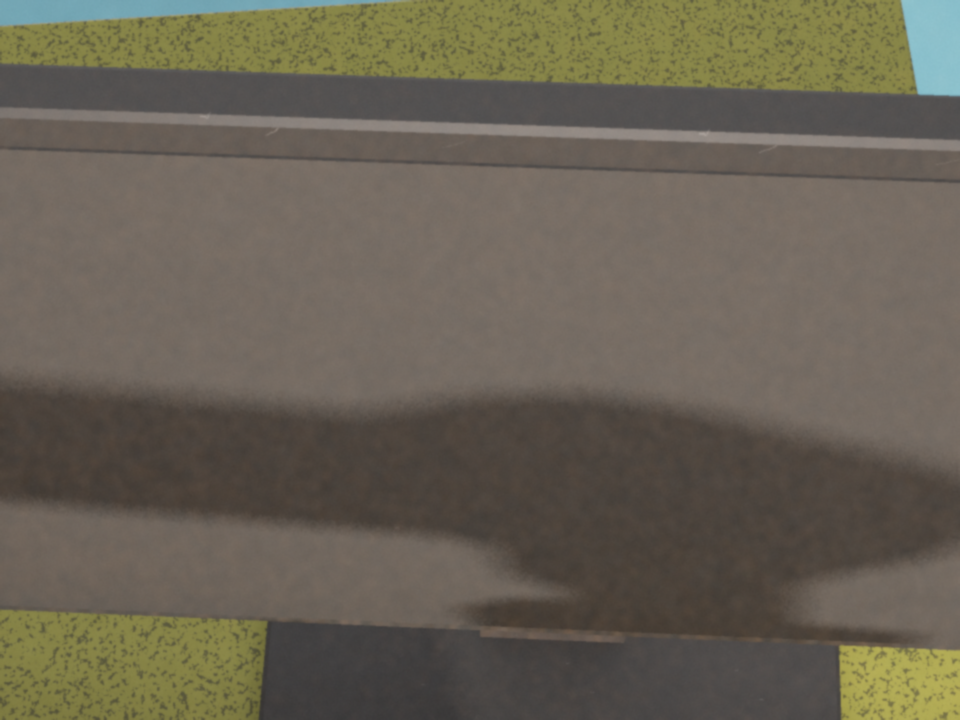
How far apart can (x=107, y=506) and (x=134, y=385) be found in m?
0.101

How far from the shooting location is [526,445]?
0.330 m

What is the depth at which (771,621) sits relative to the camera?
499 mm

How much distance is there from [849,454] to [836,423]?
0.021 metres

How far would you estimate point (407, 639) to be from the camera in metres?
0.606

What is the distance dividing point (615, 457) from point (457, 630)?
28.7cm

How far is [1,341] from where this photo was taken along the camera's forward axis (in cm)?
28.4

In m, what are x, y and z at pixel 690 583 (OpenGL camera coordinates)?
(0.060, -0.064, -0.451)

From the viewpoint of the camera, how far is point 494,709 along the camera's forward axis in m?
0.597

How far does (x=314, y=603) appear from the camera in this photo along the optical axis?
1.655ft

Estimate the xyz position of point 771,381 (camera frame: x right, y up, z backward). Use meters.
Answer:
(0.053, -0.004, -0.285)

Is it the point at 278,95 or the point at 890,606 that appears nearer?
the point at 278,95

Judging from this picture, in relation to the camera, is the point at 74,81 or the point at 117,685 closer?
the point at 74,81

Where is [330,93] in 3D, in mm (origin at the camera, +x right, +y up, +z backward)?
(-19, 34, -204)

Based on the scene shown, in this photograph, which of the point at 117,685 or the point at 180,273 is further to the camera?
the point at 117,685

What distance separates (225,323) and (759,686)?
38.3cm

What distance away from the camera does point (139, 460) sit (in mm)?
354

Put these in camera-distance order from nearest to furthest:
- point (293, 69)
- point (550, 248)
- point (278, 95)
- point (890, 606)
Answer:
point (278, 95), point (550, 248), point (890, 606), point (293, 69)

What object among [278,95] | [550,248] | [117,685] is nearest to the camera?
[278,95]

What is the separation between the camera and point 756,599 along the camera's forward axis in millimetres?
468

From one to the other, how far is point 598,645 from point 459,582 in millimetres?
156

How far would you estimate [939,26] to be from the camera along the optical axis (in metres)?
1.401

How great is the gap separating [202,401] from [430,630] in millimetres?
313
